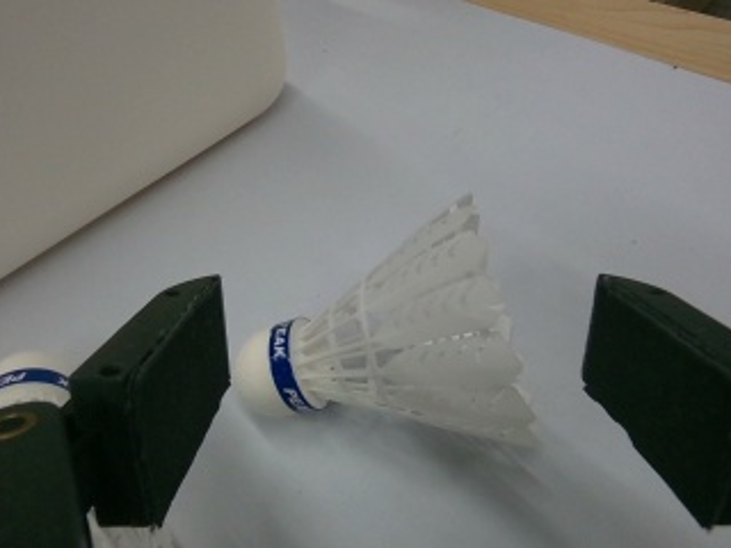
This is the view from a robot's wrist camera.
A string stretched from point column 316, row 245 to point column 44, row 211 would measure 0.102m.
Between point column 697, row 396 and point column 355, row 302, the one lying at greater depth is point column 355, row 302.
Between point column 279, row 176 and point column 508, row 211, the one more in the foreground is point column 508, row 211.
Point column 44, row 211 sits 0.184m from the camera.
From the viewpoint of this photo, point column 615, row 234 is 0.174m away.
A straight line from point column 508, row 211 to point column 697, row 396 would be 0.124m long.
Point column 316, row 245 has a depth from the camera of 0.188m.
